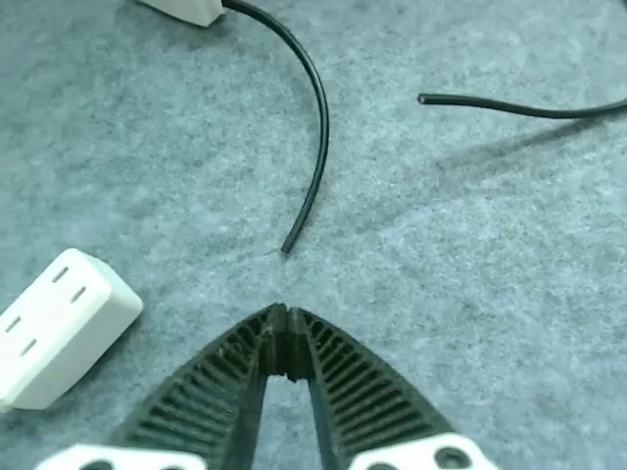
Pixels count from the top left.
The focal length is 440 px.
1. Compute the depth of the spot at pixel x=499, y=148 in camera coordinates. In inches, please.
6.9 in
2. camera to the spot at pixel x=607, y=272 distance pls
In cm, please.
15.4 cm
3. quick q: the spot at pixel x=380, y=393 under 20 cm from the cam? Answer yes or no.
yes
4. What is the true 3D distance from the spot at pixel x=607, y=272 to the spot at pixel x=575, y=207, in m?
0.026 m
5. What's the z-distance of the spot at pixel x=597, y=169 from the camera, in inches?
6.6 in
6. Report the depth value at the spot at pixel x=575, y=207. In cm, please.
16.3 cm
